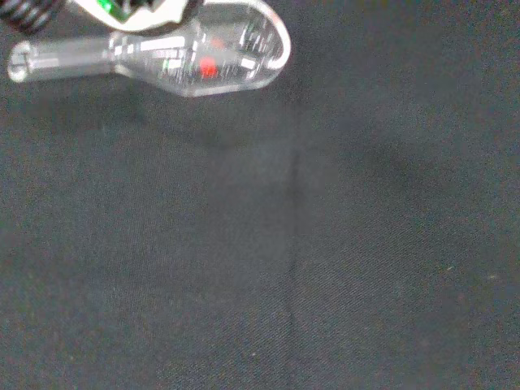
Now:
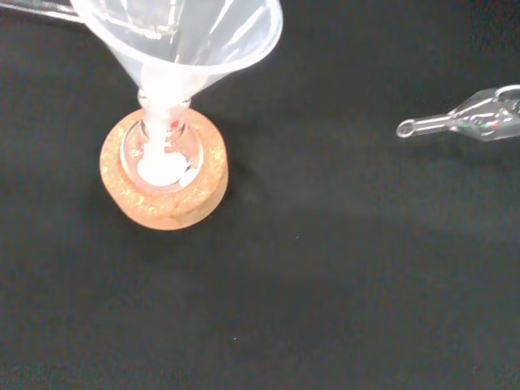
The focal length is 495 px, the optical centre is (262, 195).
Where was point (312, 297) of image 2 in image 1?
out of view
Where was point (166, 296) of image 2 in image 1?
out of view
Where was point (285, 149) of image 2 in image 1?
out of view
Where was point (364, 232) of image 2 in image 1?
out of view
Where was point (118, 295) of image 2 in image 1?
out of view
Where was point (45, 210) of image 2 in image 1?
out of view
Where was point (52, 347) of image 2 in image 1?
out of view
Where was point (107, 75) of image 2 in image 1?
out of view
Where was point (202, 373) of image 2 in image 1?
out of view
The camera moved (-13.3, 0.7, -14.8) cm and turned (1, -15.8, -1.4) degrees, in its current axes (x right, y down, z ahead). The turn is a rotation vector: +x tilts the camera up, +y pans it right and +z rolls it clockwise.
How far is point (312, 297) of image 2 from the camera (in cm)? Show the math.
In image 1: out of view, so can't triangulate
Depth ≈ 31.2 cm
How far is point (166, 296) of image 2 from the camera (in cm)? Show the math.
In image 1: out of view, so can't triangulate
Depth ≈ 30.9 cm
